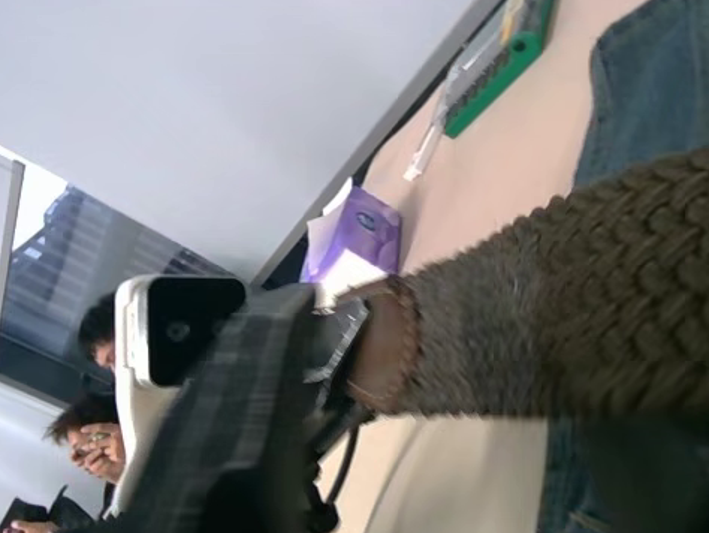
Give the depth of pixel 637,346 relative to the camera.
6.8 centimeters.
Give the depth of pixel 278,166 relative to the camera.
116.9 centimeters.
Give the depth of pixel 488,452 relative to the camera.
27.5 centimeters.
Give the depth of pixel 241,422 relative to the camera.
6.6 centimeters.
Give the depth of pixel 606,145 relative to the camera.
29.8 centimeters.
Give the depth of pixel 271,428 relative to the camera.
6.6 centimeters.
